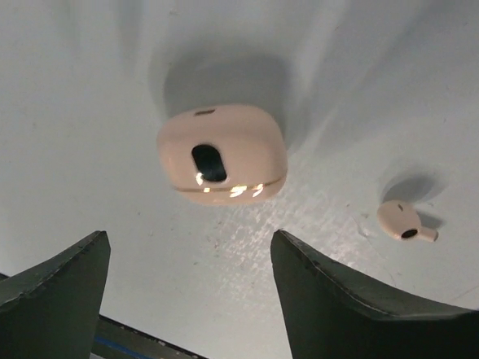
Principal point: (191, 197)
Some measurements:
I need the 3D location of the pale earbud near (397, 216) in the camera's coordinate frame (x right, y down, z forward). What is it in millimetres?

87, 8, 146

